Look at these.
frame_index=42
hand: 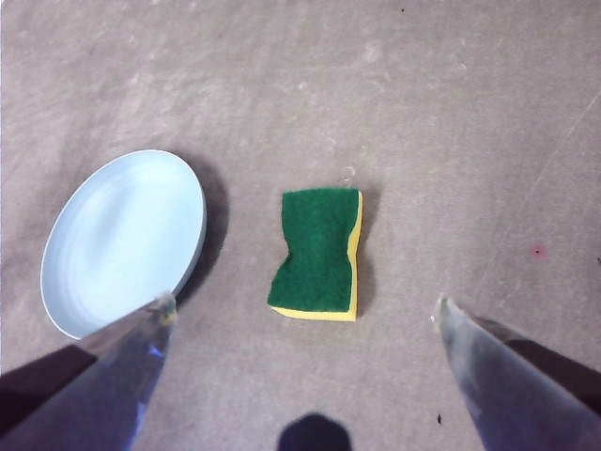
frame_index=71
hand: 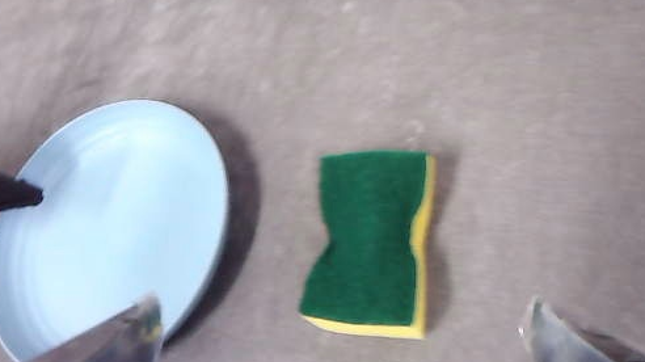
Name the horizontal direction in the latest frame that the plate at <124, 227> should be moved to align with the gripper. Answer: right
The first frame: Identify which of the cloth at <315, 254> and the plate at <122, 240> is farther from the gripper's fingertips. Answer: plate
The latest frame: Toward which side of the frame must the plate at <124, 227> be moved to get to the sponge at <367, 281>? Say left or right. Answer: right
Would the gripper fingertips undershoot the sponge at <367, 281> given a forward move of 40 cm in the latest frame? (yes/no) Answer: No.
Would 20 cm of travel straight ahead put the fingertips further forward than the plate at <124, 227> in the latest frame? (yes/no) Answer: No.
